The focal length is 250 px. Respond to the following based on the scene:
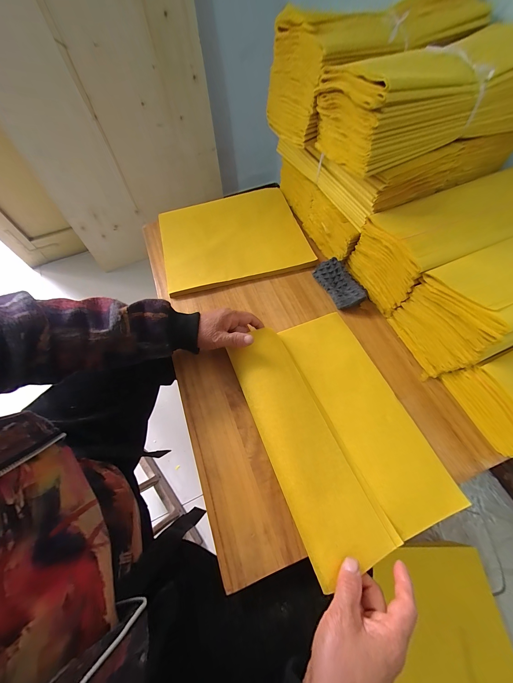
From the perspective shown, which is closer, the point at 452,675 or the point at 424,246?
the point at 424,246

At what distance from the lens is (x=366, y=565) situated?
0.897ft

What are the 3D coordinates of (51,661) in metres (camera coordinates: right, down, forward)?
(-0.136, 0.212, 0.164)

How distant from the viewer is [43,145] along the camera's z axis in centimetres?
79.7

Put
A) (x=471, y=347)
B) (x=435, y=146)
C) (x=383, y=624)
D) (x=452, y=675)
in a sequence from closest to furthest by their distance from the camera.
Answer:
1. (x=383, y=624)
2. (x=471, y=347)
3. (x=435, y=146)
4. (x=452, y=675)

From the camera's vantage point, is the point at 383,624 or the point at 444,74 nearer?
the point at 383,624

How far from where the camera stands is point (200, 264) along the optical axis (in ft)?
1.64

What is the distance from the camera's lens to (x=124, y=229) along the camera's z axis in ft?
3.14

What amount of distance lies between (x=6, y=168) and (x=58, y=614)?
1119mm

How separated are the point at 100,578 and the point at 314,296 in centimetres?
45.9

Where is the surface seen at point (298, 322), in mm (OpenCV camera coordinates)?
(75, -33, 443)

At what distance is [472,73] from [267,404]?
1.655 ft

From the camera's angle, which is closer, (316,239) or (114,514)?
(114,514)

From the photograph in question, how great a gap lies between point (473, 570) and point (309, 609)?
54.6 centimetres

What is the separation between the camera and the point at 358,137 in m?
0.34

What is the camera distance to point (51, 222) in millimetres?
936

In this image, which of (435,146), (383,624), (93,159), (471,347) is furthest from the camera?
(93,159)

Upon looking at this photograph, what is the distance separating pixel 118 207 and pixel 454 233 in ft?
3.33

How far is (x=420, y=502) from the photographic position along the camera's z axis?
12.22 inches

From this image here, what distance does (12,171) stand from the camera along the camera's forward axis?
30.32 inches

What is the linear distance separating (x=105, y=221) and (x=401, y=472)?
1.13m

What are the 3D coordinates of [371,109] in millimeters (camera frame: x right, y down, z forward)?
(139, -280, 299)

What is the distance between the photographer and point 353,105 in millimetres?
324
